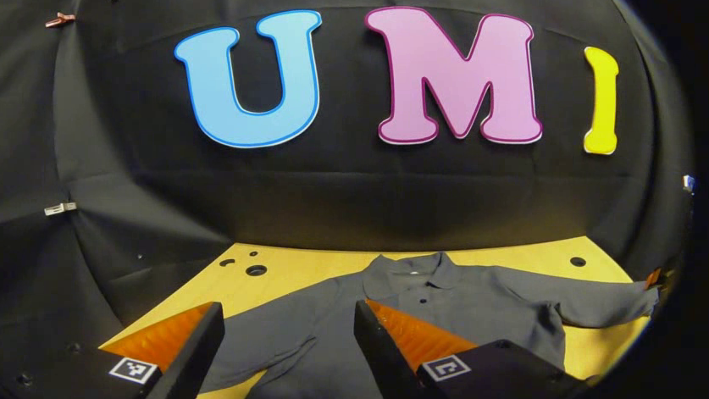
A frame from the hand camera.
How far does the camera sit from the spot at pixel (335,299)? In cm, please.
Roughly 50.2 cm from the viewpoint.
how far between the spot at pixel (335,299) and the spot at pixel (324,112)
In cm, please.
About 41.6 cm.
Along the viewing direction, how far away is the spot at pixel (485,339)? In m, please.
0.368 m from the camera.
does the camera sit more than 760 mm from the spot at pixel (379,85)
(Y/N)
N
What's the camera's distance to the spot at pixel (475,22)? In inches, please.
15.1 in, roughly.
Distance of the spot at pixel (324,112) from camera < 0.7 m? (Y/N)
Y
